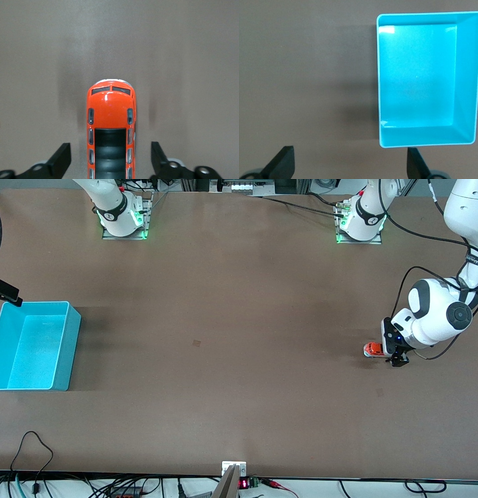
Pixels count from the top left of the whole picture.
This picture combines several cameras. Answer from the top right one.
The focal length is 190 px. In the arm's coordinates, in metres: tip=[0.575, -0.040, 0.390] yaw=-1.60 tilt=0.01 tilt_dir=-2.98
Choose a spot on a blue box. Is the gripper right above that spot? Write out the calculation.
Blue box: pixel (428, 79)
Spot straight below the gripper: (359, 86)
Gap right in the picture ≈ 0.198 m
Gap up in the picture ≈ 0.018 m
Picture right, in the arm's axes = (cos(yaw), sin(yaw)) = (cos(-1.60), sin(-1.60)) = (-0.029, -1.000)
Picture up, in the arm's axes = (-sin(yaw), cos(yaw)) = (1.000, -0.029)
Move = gap right · picture right + gap up · picture up = 0.198 · (-0.029, -1.000) + 0.018 · (1.000, -0.029) = (0.012, -0.199) m
New position = tip + move = (0.575, -0.040) + (0.012, -0.199) = (0.587, -0.239) m
Length of the move = √(0.012² + (-0.199)²) = 0.199 m
Lined up (within 0.02 m)? 0.199 ≥ 0.02, so no
